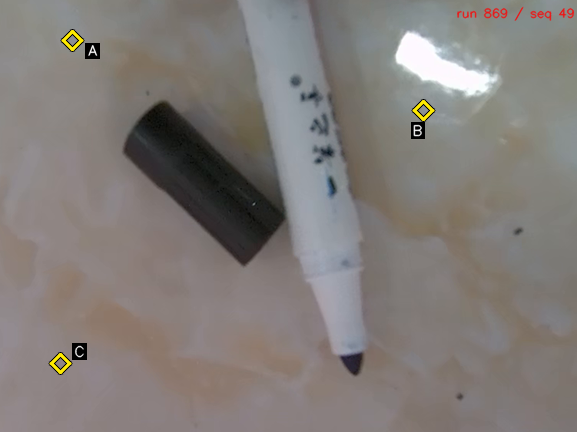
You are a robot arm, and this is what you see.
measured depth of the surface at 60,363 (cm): 10.8
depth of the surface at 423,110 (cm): 11.6
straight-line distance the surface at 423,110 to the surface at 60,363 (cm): 9.3
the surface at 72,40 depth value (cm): 11.5
